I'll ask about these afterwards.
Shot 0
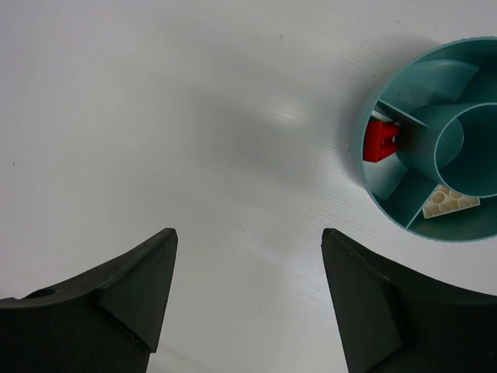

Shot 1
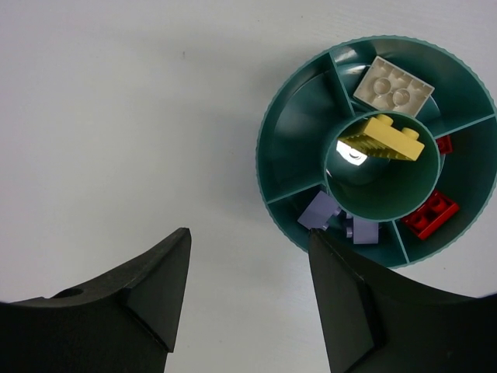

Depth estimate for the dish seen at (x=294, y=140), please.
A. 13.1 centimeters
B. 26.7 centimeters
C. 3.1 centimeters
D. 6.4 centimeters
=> B.
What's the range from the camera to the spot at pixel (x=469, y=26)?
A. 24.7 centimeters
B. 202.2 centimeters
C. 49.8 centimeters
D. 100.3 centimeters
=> A.
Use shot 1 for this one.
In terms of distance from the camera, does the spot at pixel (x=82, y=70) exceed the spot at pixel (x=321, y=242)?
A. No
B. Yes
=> B.
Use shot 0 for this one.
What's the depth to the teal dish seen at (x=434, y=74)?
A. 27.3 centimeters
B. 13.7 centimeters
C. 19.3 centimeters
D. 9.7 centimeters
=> A.
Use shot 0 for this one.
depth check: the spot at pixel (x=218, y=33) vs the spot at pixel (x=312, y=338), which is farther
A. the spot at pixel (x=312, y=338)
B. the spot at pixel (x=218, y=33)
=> A.
